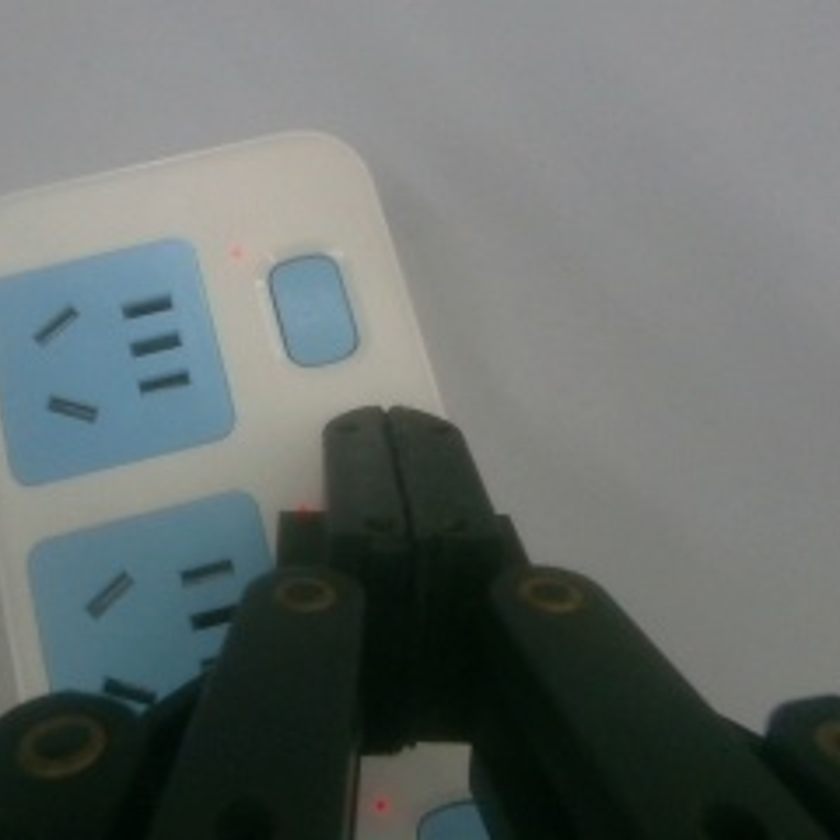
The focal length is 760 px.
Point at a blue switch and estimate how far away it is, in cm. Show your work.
Location: (313, 313)
Opposite edges: (300, 258), (328, 367)
Size in the image = sqrt((328 - 300)^2 + (367 - 258)^2) = 113 px
True size ≈ 1.8 cm
Distance = focal length * true size / size in the image = 760 * 1.8 / 113 = 12.1 cm
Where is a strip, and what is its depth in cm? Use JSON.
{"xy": [155, 194], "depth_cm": 12.4}
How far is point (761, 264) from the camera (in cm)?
15.5
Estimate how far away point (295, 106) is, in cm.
16.0
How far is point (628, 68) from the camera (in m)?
0.164
